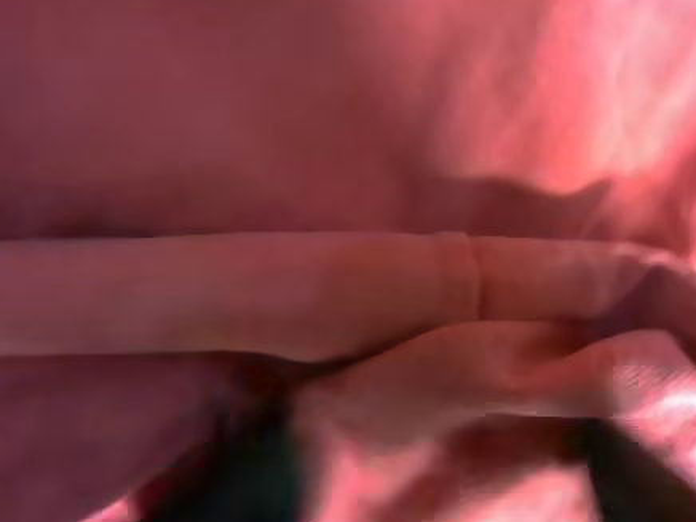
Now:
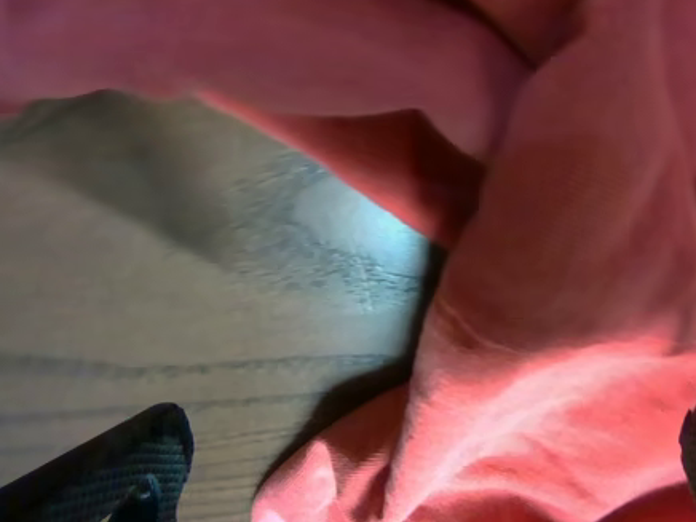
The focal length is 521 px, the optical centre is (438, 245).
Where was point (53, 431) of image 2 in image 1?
out of view
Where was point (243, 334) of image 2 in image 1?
out of view
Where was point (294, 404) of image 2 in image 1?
out of view
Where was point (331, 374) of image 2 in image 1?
out of view
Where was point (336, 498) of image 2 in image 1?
out of view
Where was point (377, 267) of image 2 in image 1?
out of view
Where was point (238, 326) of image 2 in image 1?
out of view
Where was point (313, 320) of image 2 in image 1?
out of view
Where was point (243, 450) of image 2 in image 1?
out of view
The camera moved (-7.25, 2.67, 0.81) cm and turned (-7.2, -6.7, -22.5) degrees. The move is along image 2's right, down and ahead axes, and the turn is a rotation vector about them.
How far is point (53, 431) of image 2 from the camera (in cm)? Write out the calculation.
In image 1: out of view, so can't triangulate
Estimated depth ~ 14.7 cm
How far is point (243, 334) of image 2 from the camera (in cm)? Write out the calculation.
In image 1: out of view, so can't triangulate
Estimated depth ~ 12.9 cm
